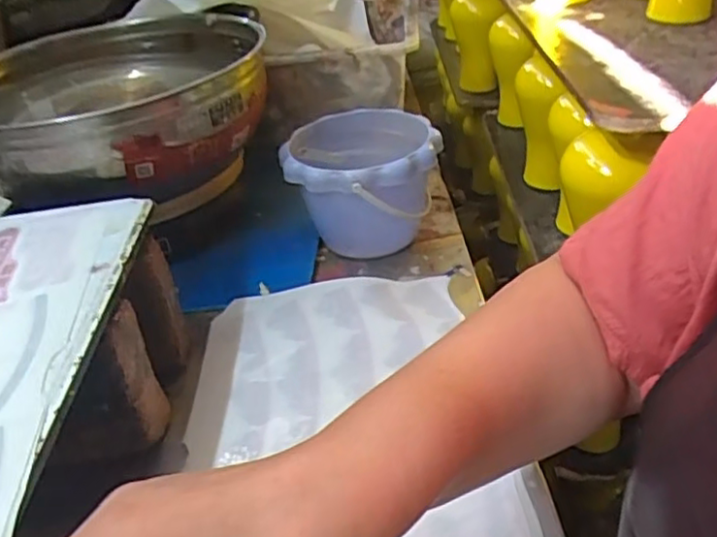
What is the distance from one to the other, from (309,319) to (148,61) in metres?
0.47

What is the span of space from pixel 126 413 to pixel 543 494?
291mm

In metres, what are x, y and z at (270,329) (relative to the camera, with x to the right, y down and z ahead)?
(-0.080, 0.055, 0.605)

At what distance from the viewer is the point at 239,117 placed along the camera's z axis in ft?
2.11

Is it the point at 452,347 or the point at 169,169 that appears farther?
the point at 169,169

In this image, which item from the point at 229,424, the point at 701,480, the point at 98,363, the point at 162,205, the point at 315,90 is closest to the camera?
the point at 701,480

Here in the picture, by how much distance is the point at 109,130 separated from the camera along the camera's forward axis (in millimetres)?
566

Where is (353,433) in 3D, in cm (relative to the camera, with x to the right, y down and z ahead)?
(-0.2, 6.1, 24.4)

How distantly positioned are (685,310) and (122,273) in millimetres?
363

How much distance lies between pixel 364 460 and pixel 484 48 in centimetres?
114.8

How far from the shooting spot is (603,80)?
0.60 meters

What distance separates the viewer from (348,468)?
0.728 ft

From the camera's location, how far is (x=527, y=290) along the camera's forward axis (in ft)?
1.17

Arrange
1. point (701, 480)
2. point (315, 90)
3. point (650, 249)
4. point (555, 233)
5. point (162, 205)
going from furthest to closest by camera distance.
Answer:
point (315, 90), point (555, 233), point (162, 205), point (650, 249), point (701, 480)

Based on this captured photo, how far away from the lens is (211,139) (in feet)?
2.04

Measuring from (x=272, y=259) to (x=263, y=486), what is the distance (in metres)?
0.51

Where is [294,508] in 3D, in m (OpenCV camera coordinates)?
(-0.020, 0.075, 0.208)

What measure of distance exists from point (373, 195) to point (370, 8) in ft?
1.95

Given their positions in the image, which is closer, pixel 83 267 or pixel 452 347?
pixel 452 347

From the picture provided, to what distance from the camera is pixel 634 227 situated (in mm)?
307

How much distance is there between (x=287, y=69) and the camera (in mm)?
871

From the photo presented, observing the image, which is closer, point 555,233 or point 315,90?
point 555,233

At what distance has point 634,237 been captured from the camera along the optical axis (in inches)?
12.06
